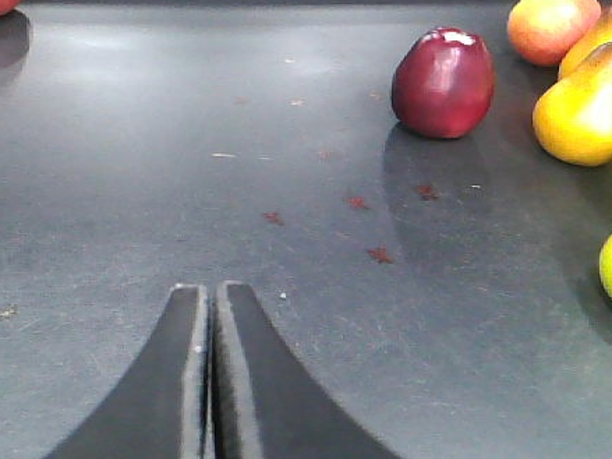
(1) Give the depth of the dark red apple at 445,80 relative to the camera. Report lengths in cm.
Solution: 52.5 centimeters.
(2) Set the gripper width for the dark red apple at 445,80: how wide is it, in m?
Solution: 0.074 meters.
